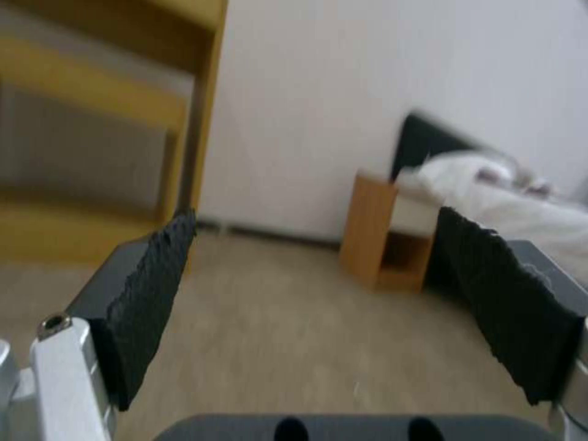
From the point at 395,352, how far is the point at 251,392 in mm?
609

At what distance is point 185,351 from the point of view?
77.8 centimetres

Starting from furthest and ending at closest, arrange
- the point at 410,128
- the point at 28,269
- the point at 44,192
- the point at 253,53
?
the point at 410,128, the point at 253,53, the point at 44,192, the point at 28,269

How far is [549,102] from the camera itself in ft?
8.759

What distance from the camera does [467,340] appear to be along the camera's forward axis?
4.489ft

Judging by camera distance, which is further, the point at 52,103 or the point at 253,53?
the point at 253,53

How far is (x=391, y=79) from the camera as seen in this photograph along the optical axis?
193.6cm

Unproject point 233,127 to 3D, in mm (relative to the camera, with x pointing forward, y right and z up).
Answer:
(1591, -330, 373)

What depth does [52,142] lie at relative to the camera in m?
1.269

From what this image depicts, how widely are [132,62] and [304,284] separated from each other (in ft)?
3.528

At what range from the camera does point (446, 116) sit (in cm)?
220.3

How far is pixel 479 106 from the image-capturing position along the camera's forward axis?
7.620 ft

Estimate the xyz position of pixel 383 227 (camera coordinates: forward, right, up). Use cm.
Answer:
(151.2, 44.9, -2.5)

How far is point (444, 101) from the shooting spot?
2163 millimetres

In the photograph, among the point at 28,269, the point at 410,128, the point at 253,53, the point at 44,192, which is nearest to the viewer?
the point at 28,269

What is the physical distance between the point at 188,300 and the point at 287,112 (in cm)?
101.9

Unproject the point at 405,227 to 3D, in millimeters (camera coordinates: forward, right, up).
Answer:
(1556, 577, -26)

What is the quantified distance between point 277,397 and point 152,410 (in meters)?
0.283

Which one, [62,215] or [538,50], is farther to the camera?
[538,50]

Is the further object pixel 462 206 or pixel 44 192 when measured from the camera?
pixel 462 206

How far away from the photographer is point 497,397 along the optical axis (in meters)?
1.041

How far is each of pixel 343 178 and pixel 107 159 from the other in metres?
1.317

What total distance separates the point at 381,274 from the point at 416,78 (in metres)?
1.092
